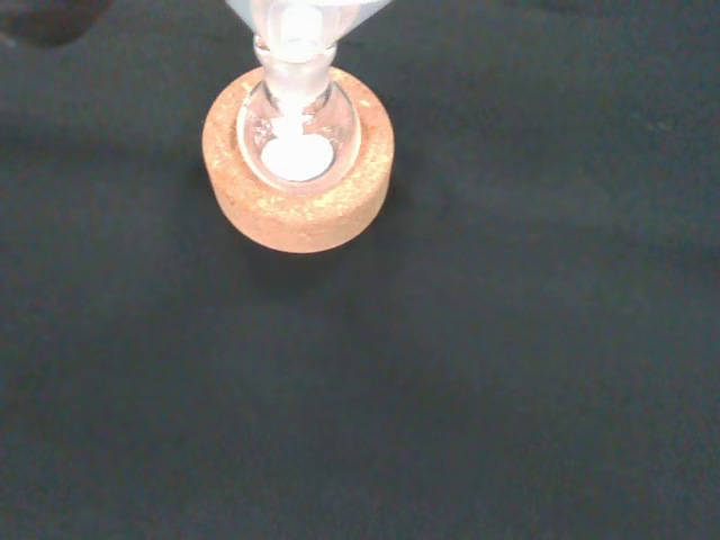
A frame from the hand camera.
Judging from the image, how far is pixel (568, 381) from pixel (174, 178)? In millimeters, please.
192
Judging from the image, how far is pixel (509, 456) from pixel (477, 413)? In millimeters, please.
20
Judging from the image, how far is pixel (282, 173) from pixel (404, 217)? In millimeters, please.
62
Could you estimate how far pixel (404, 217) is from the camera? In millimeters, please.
309
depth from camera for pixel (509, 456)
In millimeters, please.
273
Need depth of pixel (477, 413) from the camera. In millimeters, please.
279
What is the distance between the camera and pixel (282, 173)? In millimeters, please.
278
